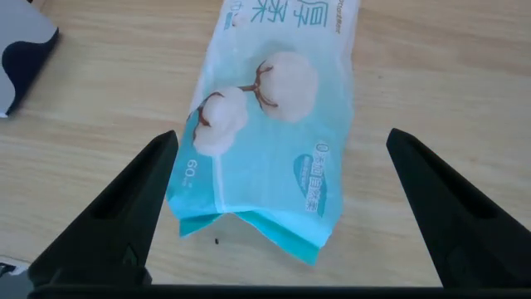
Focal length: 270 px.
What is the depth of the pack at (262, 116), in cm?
18.3
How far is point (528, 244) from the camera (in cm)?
6.8
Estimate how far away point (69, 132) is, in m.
0.26
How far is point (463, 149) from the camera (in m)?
0.21
